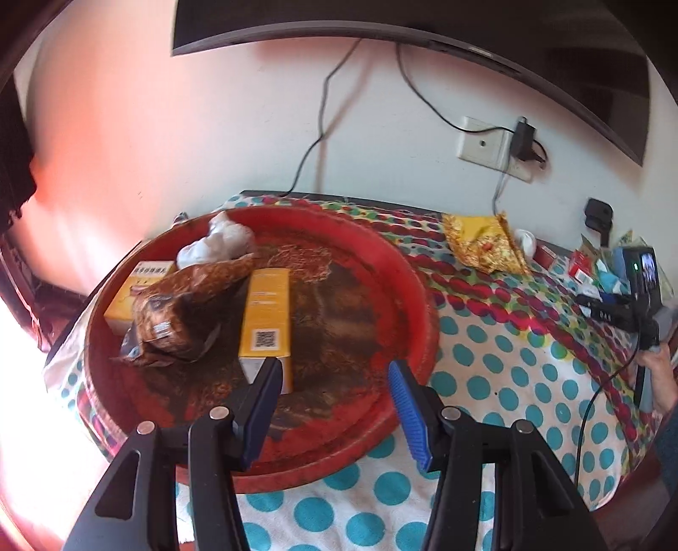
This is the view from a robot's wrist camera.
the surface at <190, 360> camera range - 17 cm
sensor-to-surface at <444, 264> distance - 33 cm
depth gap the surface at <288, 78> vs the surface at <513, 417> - 17 cm
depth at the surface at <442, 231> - 41 cm
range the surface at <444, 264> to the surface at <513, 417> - 22 cm
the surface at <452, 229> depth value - 36 cm
